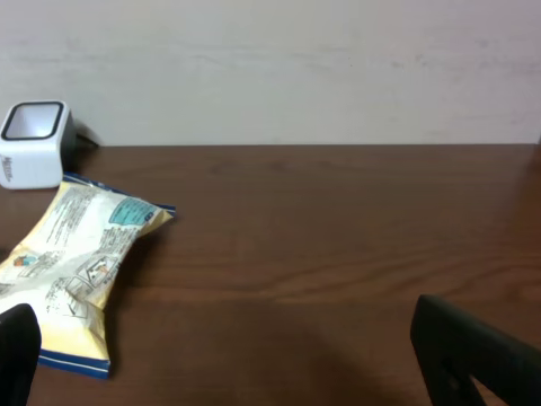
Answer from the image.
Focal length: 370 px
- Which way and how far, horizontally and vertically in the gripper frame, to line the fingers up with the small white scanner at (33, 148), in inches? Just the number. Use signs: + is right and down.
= -9.3, 2.3
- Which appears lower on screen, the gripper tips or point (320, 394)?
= point (320, 394)
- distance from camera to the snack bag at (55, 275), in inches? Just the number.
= 11.3
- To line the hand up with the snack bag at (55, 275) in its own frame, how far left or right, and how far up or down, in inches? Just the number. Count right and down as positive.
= -5.1, 4.0
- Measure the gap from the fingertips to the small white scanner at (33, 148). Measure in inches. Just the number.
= 17.5
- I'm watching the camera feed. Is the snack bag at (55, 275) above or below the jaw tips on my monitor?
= above
